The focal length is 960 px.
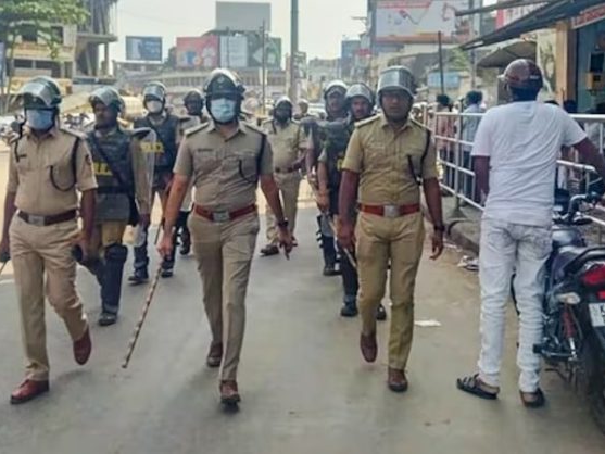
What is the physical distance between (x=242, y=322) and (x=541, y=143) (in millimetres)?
1811

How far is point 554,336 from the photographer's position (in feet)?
16.6

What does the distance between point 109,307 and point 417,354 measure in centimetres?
236

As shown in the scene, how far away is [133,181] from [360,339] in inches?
80.3

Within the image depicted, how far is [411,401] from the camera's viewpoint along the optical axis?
5128 mm

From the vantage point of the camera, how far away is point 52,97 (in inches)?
207

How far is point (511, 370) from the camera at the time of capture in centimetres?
567

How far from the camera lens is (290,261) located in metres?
9.91

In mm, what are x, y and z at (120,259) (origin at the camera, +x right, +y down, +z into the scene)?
(-1335, 234, 7005)

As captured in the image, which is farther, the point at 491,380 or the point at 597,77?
the point at 597,77

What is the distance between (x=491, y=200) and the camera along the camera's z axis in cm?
505

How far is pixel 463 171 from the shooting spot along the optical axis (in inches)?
471

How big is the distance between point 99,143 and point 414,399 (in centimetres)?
314

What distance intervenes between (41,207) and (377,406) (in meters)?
2.12

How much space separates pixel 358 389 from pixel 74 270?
1.72 metres

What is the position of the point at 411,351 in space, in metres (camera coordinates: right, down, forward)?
(0.69, 0.80, 6.16)

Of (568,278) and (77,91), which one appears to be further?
(77,91)

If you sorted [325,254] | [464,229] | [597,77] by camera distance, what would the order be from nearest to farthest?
[325,254]
[464,229]
[597,77]

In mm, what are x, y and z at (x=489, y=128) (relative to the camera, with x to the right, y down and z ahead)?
(965, -508, 4983)

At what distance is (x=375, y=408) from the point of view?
5.00m

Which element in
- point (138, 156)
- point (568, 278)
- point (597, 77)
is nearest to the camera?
point (568, 278)

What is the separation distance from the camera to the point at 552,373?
5616 mm

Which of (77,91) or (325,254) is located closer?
(325,254)
